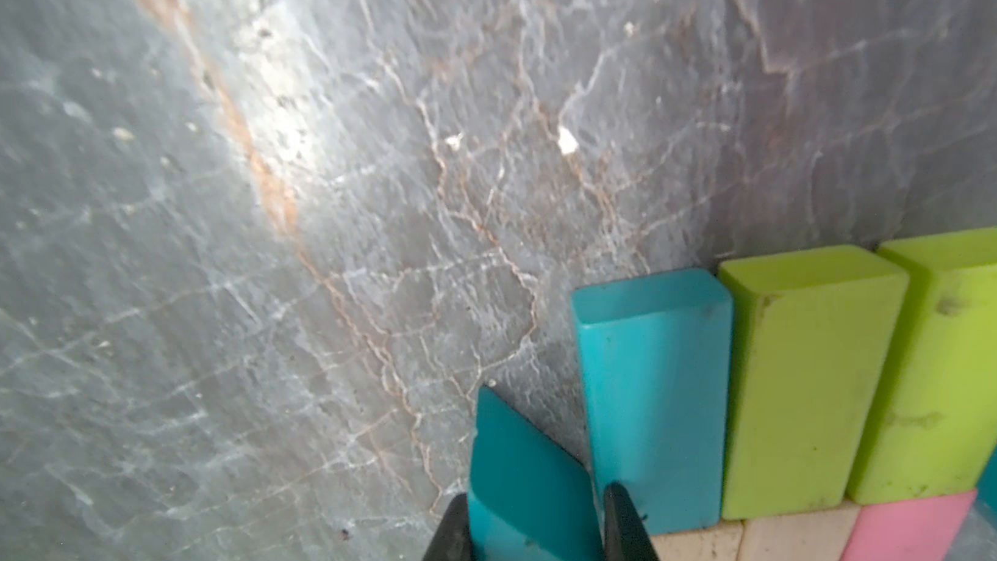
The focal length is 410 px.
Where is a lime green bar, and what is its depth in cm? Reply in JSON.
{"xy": [996, 279], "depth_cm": 7.6}
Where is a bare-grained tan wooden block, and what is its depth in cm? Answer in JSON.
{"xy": [793, 546], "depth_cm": 10.8}
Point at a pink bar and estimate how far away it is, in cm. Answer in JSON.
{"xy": [902, 533], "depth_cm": 10.8}
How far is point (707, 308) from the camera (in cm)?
7.5
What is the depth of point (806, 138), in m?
0.078
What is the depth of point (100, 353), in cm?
8.9
